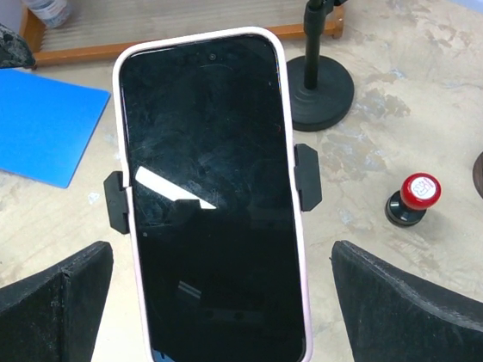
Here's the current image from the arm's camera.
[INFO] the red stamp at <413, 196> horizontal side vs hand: Right
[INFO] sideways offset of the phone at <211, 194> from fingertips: 0.2 inches to the left
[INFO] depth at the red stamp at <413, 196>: 14.3 inches
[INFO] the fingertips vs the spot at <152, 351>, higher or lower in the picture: Higher
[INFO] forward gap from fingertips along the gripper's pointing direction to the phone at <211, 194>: 0.9 inches
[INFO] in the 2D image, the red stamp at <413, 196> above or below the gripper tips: Above
